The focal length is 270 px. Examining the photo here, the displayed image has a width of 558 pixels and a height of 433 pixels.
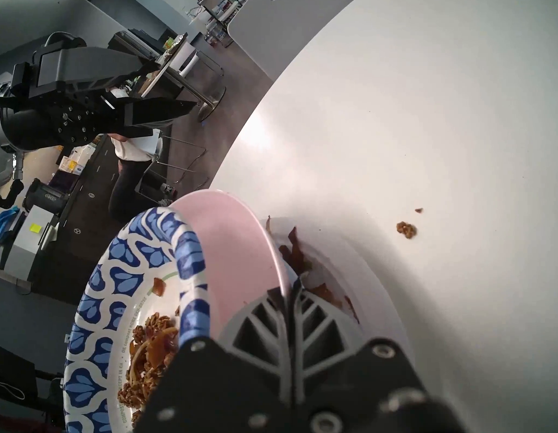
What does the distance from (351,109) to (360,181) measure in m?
0.09

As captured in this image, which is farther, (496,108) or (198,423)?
(496,108)

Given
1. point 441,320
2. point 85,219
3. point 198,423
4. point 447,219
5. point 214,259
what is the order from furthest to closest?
point 85,219 > point 214,259 > point 447,219 > point 441,320 > point 198,423

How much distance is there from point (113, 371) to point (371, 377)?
0.20 metres

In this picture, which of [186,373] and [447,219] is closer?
[186,373]

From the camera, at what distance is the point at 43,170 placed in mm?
2455

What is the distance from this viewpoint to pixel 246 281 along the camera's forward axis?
153 mm

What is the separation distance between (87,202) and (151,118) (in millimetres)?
2314

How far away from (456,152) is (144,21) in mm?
6719

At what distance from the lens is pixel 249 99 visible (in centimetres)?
263.4

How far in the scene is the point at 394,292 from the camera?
0.15 metres

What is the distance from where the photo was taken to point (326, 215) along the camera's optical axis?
0.21 metres

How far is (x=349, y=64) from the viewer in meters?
0.29

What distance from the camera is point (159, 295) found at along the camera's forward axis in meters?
0.19

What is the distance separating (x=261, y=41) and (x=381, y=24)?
1.841 ft

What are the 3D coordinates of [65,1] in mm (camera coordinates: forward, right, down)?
(3668, -3972, -3965)

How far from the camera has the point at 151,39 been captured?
500.9 cm

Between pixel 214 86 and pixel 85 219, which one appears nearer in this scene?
pixel 85 219

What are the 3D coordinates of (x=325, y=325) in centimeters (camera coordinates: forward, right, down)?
(8.9, 1.6, 3.8)

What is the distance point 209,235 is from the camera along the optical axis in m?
0.18

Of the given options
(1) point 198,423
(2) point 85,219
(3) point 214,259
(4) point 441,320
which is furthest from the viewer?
(2) point 85,219

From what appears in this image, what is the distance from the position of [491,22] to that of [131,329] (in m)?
0.39

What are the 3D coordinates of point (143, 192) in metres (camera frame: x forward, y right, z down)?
(2.460, -1.282, -0.233)
